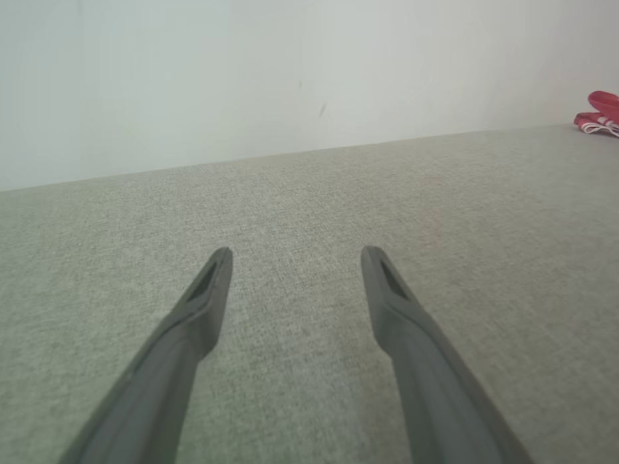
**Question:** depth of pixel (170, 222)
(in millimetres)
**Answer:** 176

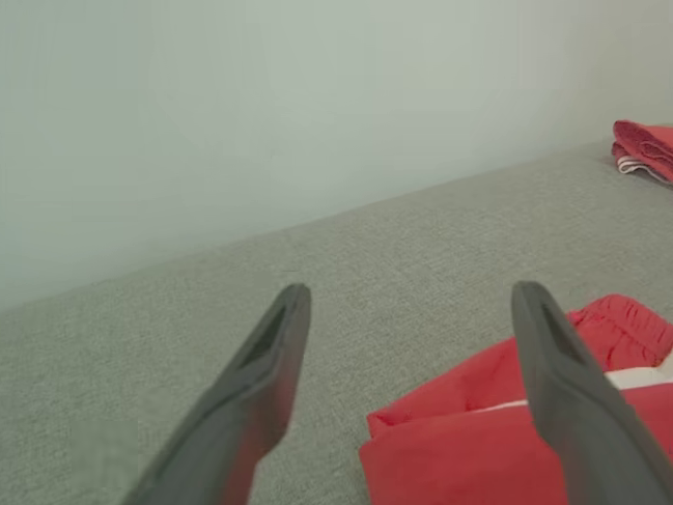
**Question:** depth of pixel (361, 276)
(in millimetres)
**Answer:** 301

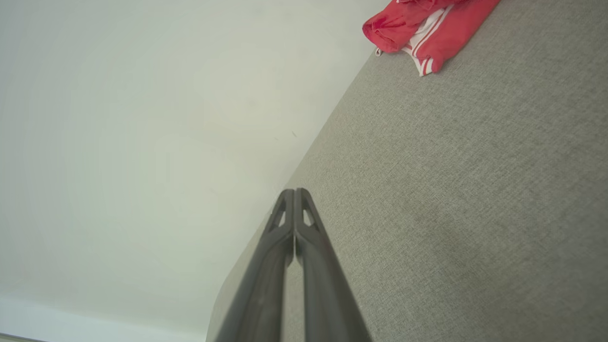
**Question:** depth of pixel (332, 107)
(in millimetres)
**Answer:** 603

